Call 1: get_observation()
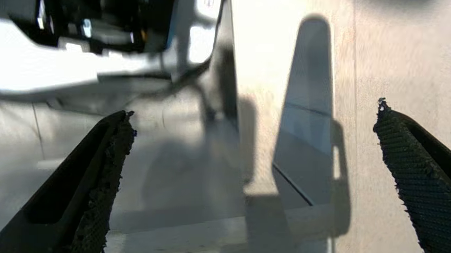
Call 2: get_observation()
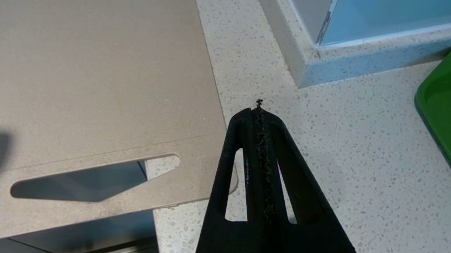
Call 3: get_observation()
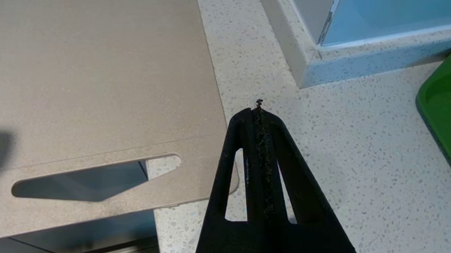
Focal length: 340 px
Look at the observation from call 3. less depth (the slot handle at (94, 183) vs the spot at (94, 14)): the slot handle at (94, 183)
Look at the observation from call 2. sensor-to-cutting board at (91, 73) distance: 13.3 inches
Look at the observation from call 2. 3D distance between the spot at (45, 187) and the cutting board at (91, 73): 4.7 inches
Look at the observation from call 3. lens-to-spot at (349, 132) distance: 13.3 inches
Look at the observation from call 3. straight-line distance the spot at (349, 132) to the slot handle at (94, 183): 9.8 inches
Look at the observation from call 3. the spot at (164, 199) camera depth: 11.4 inches
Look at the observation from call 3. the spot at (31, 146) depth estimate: 12.0 inches
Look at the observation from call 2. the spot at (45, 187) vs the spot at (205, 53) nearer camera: the spot at (45, 187)
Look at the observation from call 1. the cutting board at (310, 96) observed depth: 6.5 inches
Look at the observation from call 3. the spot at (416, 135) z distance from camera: 13.4 inches
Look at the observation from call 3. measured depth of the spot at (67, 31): 14.3 inches
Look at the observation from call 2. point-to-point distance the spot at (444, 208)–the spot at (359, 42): 6.9 inches
